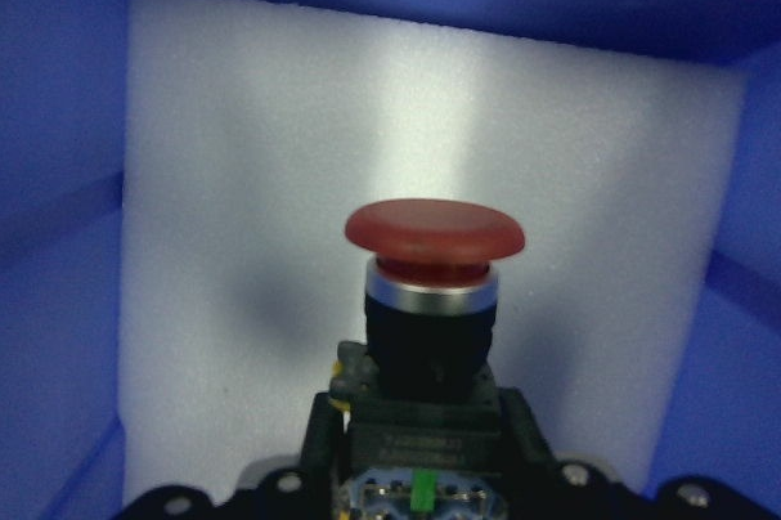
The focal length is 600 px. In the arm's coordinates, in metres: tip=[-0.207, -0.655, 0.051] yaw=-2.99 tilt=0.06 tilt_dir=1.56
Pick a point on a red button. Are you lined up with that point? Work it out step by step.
Red button: pixel (434, 231)
Spot straight below the gripper: (415, 426)
Gap right in the picture: about 0.003 m
Gap up in the picture: about 0.057 m
Picture right, in the arm's axes = (cos(yaw), sin(yaw)) = (cos(-2.99), sin(-2.99)) = (-0.989, -0.151)
Picture up, in the arm's axes = (-sin(yaw), cos(yaw)) = (0.151, -0.989)
Move = gap right * picture right + gap up * picture up = 0.003 * (-0.989, -0.151) + 0.057 * (0.151, -0.989) = (0.006, -0.057) m
Target = tip + move = (-0.207, -0.655) + (0.006, -0.057) = (-0.201, -0.712) m
Length of the move = sqrt(0.006^2 + (-0.057)^2) = 0.057 m
Lined up (within 0.02 m)? 0.057 >= 0.02, so no
